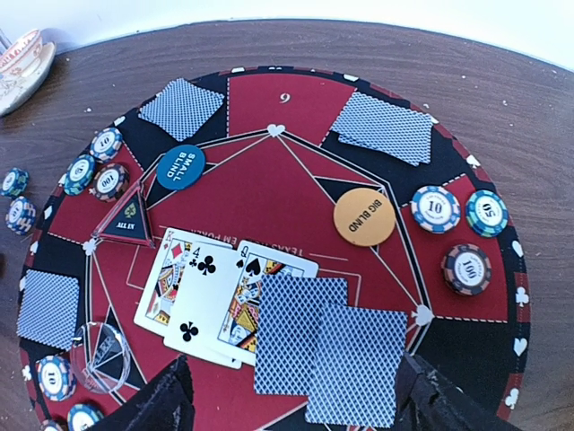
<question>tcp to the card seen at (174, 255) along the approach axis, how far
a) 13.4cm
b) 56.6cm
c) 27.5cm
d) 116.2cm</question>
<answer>a</answer>
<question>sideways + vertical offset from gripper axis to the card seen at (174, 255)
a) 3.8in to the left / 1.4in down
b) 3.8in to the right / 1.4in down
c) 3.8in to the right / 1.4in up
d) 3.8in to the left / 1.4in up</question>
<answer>a</answer>
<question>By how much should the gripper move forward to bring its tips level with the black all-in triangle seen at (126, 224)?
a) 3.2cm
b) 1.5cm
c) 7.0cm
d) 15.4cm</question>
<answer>d</answer>
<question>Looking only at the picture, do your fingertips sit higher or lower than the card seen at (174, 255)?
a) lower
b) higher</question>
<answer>a</answer>
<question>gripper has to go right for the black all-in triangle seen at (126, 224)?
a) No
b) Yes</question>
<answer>a</answer>
